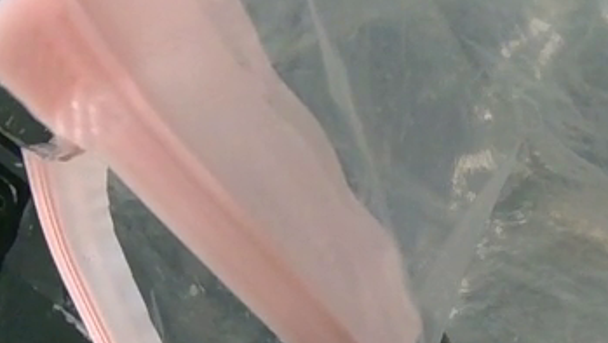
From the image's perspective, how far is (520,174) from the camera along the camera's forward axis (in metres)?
0.32

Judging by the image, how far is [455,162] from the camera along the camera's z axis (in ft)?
1.06

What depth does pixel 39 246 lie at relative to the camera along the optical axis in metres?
0.45

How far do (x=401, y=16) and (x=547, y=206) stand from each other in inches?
4.05

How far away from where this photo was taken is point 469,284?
1.083ft

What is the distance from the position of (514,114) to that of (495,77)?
18 millimetres

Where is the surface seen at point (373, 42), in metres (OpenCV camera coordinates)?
(0.031, -0.055, 0.326)

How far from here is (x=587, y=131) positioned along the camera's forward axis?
0.30m

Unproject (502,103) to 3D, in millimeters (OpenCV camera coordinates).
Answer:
(85, -29, 317)

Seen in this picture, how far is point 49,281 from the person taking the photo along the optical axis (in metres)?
0.45

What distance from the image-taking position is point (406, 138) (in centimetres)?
32.7

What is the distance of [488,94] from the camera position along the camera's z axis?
0.32 metres

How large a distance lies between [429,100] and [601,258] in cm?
10.1

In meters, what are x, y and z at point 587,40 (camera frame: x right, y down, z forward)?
(0.115, -0.053, 0.297)

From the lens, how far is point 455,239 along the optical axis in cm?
32.7
